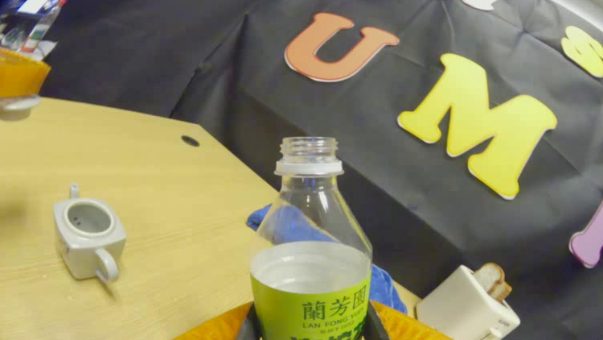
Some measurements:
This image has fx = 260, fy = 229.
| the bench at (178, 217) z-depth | 0.368 m |
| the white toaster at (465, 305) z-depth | 0.310 m |
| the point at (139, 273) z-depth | 0.221 m |
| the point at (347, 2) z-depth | 0.770 m |
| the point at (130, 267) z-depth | 0.220 m |
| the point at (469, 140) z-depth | 0.519 m |
